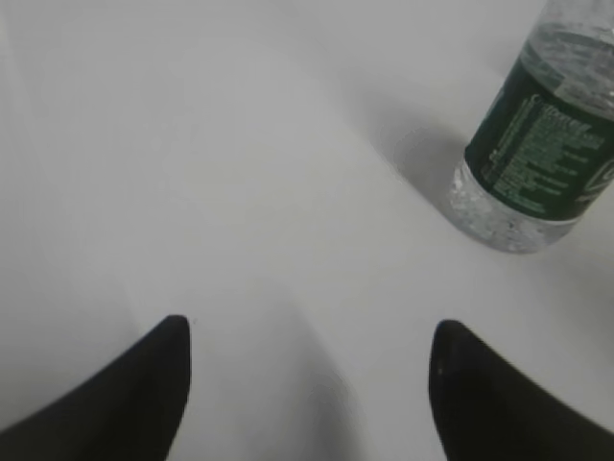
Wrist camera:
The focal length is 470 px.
### Suppose you drive the end effector forward by 3 centimetres. Would you still come up short of the bottle at (539, 149)? Return JSON.
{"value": true}

### Does the hand's line of travel pass the bottle at (539, 149) at a distance of 5 centimetres or less? Return JSON.
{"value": false}

